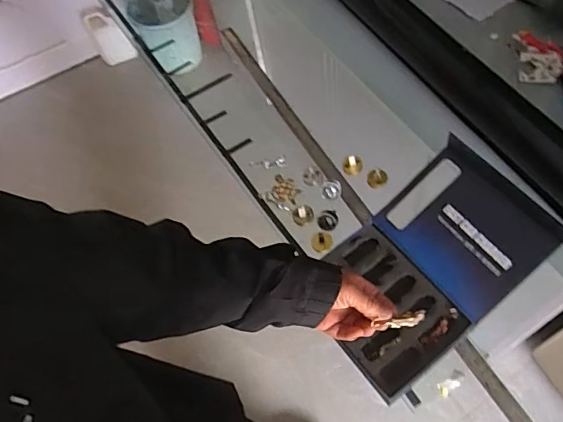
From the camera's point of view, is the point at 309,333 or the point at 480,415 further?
the point at 309,333

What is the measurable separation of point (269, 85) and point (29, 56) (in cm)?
159.7

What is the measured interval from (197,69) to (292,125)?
1.263 m

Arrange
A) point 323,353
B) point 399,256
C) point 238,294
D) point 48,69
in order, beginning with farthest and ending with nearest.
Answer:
point 48,69 > point 323,353 > point 399,256 > point 238,294

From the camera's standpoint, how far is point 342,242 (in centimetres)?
81.3

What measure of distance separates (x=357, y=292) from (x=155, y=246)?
25.3 centimetres

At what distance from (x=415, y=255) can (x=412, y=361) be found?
0.563ft

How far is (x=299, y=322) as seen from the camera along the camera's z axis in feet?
1.893

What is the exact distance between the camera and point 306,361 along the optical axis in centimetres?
146.4

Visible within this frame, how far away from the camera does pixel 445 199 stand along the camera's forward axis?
0.752 metres

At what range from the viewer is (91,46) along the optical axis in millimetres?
2195

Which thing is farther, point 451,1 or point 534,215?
point 451,1

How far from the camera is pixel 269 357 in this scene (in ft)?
4.897

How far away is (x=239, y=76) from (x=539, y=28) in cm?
129.5

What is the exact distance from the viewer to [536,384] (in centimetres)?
129.1

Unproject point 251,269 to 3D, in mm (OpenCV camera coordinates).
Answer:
(-32, 64, 519)

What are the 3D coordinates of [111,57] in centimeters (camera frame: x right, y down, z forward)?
(-76.6, -69.7, 222.1)

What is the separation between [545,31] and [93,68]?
6.360 feet

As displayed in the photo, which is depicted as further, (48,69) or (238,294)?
(48,69)

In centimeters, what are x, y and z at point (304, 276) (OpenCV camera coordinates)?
(2.8, 7.7, 54.5)

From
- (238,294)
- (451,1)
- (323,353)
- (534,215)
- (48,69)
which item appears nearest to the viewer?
(238,294)

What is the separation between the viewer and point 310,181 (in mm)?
901

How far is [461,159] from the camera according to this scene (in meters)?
0.752
